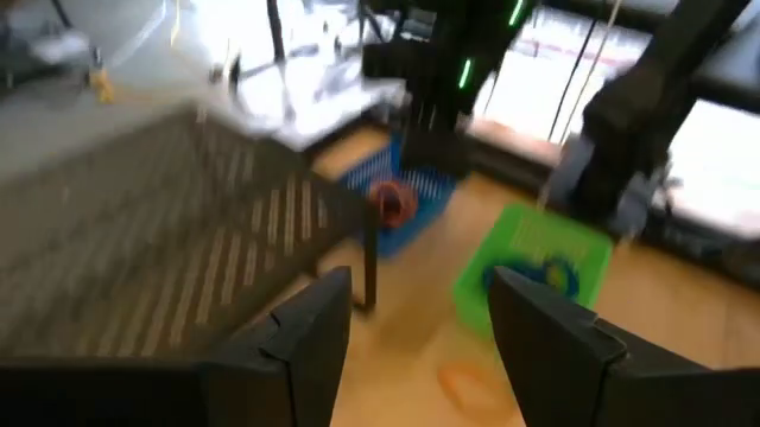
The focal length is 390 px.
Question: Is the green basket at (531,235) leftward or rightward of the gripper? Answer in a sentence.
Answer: The side of the gripper that the green basket is on is the right.

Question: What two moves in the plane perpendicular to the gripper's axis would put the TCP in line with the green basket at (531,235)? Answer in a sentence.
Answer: The in-plane displacement from the gripper axis to the green basket at (531,235) amounts to 156 millimetres right and 112 millimetres down.

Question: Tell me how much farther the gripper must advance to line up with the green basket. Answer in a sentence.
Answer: The green basket lies ahead of the gripper tips, along the gripper axis, by 305 millimetres.

